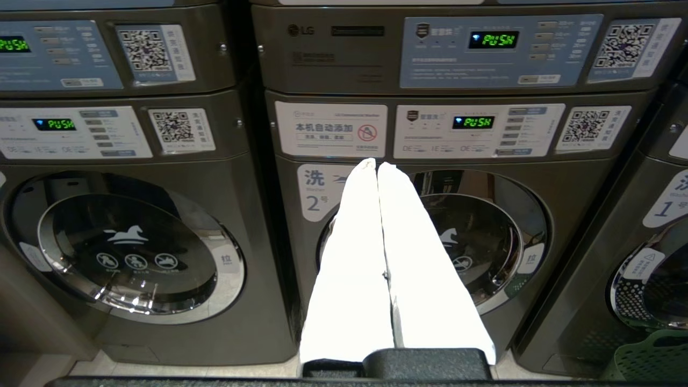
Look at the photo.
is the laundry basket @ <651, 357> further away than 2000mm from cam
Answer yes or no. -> no
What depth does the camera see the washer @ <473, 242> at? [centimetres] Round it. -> The camera is 81cm from the washer @ <473, 242>.
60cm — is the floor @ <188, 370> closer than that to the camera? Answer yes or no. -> no
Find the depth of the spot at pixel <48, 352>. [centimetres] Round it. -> It's about 120cm away.
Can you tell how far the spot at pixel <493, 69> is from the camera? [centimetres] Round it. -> Depth: 54cm.
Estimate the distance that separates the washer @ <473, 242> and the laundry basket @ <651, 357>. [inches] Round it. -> Just about 27in.
